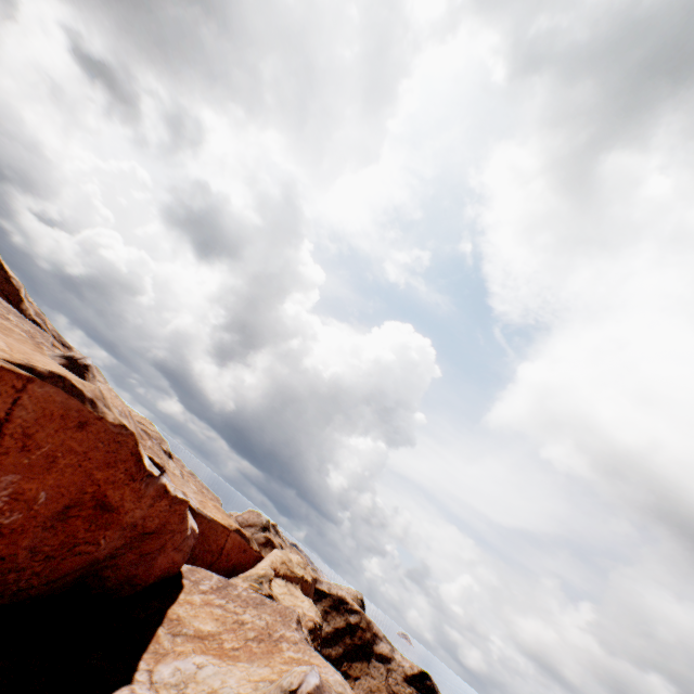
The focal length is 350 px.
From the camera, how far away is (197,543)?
111 feet

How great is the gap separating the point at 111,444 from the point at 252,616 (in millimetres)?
16151

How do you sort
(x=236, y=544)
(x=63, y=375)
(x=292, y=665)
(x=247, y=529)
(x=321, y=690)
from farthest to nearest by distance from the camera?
(x=247, y=529), (x=236, y=544), (x=292, y=665), (x=321, y=690), (x=63, y=375)

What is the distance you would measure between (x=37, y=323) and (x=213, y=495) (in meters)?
42.0

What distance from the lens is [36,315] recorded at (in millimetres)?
49094

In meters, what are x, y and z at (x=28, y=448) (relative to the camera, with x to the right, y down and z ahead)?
(-10.08, 3.21, 10.99)

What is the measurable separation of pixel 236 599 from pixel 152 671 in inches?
325

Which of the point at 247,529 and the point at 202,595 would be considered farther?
the point at 247,529

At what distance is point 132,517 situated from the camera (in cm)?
1703

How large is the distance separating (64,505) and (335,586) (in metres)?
48.1

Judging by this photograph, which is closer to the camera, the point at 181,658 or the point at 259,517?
the point at 181,658

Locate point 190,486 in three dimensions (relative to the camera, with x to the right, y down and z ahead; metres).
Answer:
(-19.69, 17.51, 43.59)

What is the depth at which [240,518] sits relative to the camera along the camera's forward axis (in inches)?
2199

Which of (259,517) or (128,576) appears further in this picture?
(259,517)

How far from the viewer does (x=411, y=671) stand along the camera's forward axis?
39.4m

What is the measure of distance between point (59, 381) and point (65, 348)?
5491 cm

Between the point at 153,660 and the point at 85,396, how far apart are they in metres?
13.8

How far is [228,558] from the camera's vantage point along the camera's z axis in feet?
118

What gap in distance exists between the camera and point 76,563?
1602 centimetres

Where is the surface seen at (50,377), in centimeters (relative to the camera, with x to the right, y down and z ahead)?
(-954, 99, 1116)

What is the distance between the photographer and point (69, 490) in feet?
42.7

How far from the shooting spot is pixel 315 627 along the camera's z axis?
3312cm

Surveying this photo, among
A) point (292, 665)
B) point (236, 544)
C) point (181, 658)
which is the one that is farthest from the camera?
point (236, 544)
